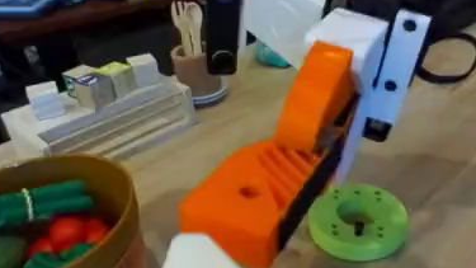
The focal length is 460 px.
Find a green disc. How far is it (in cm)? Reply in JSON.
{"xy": [357, 215], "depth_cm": 43.3}
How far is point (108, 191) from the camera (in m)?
0.362
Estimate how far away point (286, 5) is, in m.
0.318
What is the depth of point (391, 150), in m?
0.528
